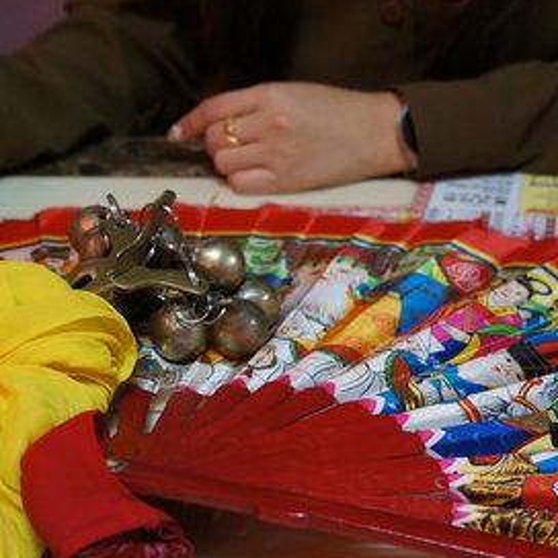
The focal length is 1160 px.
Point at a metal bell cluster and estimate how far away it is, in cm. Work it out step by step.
Position in the image: (173, 282)
Edges: (70, 222), (267, 337)
Apparent size = √((267 - 70)² + (337 - 222)²) = 228 px
Actual size ≈ 13.0 cm
Depth = focal length × actual size / apparent size = 1160 × 13.0 / 228 = 66.1 cm
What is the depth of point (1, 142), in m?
0.91
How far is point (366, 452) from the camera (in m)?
0.57
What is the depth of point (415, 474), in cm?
56.0
